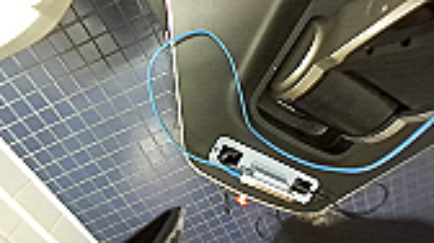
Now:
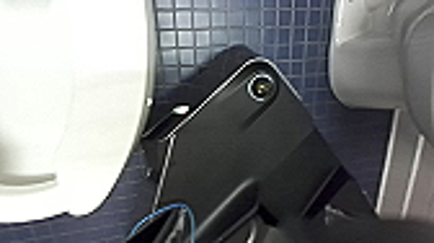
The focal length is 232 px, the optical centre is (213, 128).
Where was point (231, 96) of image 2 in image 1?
out of view
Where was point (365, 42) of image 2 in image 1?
out of view
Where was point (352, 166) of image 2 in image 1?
out of view
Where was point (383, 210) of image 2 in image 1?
out of view
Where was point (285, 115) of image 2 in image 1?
out of view
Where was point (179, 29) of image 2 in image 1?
out of view
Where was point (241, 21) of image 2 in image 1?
out of view
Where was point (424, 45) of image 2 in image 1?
out of view
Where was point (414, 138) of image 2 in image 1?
out of view
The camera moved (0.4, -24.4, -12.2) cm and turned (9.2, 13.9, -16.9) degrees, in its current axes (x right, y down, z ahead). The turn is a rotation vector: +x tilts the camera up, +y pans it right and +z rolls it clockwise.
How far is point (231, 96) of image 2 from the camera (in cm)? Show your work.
In image 1: out of view, so can't triangulate
Depth by eye: about 46.7 cm
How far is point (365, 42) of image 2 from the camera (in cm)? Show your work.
In image 1: out of view, so can't triangulate
Depth by eye: about 66.5 cm
